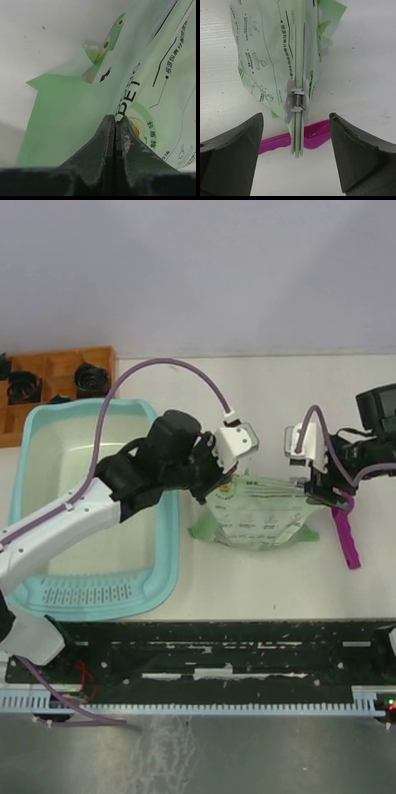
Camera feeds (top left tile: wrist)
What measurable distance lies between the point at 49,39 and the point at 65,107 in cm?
10.4

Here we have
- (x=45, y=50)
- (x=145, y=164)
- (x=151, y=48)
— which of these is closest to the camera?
(x=145, y=164)

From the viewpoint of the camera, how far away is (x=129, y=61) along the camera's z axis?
0.525 feet

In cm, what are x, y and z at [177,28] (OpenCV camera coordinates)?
(4.6, -4.0, 14.5)

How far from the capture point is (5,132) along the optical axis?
0.378m

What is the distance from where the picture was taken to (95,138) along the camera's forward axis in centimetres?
10.7

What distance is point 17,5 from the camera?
15.23 inches

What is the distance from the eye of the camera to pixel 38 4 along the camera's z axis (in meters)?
0.380

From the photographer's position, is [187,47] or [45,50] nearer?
[187,47]

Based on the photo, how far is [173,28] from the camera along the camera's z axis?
0.468 ft

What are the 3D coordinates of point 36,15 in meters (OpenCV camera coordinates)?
(-0.088, -0.119, 0.380)

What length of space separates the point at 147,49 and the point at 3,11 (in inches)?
12.40

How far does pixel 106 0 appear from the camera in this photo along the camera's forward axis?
35.9 centimetres

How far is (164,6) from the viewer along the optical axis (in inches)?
6.03

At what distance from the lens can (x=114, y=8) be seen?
1.166 feet

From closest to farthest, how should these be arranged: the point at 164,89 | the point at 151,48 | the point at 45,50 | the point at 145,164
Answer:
the point at 145,164
the point at 151,48
the point at 164,89
the point at 45,50

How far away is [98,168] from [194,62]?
0.446 feet

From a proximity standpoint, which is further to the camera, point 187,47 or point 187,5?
point 187,47

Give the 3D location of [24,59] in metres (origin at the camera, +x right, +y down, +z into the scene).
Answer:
(-0.104, -0.055, 0.379)

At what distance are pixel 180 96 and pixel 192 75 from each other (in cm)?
2.0

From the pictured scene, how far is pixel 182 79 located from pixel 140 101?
0.139 ft

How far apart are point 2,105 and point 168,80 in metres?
0.279

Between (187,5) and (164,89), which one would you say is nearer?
(187,5)
